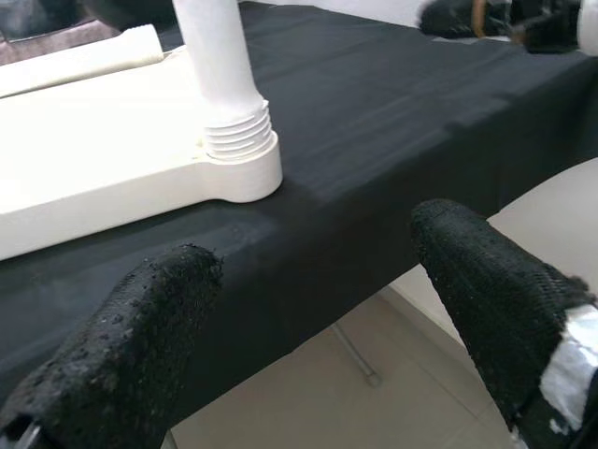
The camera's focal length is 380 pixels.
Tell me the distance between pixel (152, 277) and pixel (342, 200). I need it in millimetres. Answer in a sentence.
I'd say 206 millimetres.

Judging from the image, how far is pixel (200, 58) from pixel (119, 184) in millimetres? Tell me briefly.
About 100 millimetres.

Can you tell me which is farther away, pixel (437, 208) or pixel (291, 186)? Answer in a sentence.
That's pixel (291, 186).

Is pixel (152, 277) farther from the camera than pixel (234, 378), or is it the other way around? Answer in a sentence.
I think pixel (234, 378).

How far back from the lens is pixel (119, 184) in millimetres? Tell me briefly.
Around 254 millimetres.

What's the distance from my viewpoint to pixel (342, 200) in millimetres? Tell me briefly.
About 268 millimetres from the camera.

